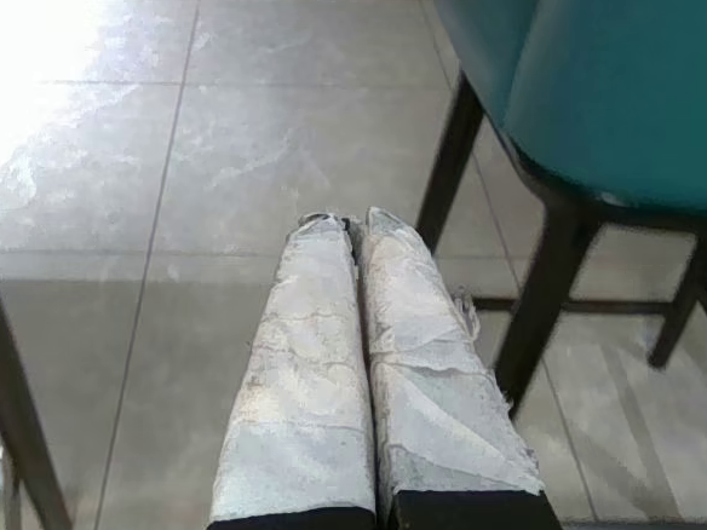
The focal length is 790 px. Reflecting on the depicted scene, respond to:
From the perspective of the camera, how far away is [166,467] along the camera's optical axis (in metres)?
0.969

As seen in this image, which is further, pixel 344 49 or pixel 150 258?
pixel 344 49

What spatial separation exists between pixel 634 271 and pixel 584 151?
35.16 inches

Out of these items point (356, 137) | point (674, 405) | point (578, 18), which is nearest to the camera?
point (578, 18)

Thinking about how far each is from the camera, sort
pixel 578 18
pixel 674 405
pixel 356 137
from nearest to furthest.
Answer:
pixel 578 18 < pixel 674 405 < pixel 356 137

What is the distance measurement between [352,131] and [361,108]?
0.314ft

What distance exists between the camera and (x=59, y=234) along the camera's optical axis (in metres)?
1.297

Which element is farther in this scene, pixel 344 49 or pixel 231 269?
pixel 344 49

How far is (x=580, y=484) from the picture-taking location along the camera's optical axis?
1005 millimetres

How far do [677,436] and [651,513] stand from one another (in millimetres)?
137

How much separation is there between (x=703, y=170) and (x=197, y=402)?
0.739 metres

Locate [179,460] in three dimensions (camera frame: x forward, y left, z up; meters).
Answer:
(0.977, 0.221, -0.247)

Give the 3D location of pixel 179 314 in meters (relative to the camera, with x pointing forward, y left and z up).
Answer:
(1.175, 0.264, -0.074)

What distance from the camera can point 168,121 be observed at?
1.599 metres

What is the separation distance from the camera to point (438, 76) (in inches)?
71.85

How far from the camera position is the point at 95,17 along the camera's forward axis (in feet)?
6.406

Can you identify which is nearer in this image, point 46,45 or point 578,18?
point 578,18

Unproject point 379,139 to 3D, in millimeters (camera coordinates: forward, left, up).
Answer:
(1603, -48, 252)

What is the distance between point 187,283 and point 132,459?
0.335 m

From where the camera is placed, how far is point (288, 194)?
56.45 inches

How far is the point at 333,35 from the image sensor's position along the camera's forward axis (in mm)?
1956

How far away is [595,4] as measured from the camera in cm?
45.0

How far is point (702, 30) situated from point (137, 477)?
2.594 feet
